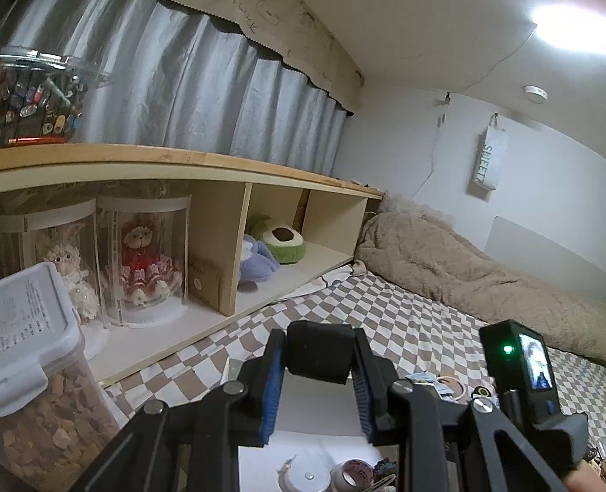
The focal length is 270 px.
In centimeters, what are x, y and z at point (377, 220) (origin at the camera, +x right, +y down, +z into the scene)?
(30.8, -11.0, 107.8)

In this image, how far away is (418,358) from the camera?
548 mm

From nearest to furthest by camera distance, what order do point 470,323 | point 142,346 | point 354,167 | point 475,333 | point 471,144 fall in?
point 142,346
point 475,333
point 470,323
point 471,144
point 354,167

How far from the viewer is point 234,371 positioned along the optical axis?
254 mm

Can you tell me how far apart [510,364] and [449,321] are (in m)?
0.77

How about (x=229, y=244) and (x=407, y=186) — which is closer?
(x=229, y=244)

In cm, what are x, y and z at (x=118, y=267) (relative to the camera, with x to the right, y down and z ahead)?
(-29.4, 2.8, 35.1)

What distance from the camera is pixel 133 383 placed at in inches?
11.08

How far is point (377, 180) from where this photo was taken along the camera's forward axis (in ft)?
4.32

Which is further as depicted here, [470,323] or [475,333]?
[470,323]

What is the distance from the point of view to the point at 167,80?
487mm

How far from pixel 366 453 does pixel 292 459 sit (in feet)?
0.37

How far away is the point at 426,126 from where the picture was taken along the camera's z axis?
115.4 cm

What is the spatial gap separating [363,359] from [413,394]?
0.03 m

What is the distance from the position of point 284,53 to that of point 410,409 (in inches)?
38.69

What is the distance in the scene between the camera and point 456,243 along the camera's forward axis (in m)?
0.97

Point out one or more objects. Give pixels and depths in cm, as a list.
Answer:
- wooden shelf (178, 162): 28.6 cm
- black block (318, 347): 10.4 cm
- beige blanket (492, 284): 87.5 cm
- white box (318, 423): 29.0 cm

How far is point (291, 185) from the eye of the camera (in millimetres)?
527
